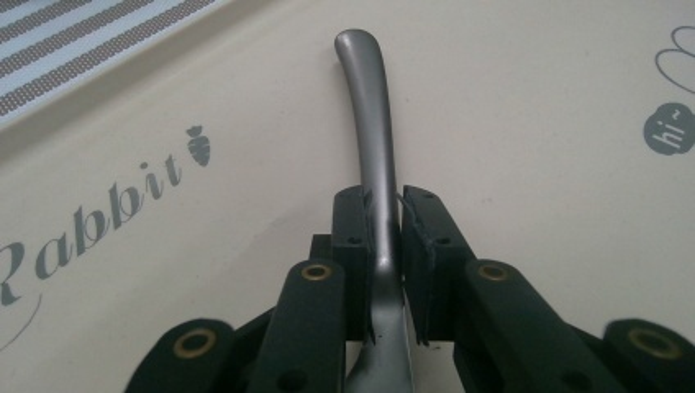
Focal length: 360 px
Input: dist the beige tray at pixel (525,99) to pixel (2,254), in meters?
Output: ~0.204 m
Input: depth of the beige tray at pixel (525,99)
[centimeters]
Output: ~15.3 cm
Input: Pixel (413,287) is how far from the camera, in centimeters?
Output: ~8.6 cm
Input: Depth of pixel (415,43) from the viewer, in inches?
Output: ~6.6 in
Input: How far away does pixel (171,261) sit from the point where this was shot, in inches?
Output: ~4.6 in
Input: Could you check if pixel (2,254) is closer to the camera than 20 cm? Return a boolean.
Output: true
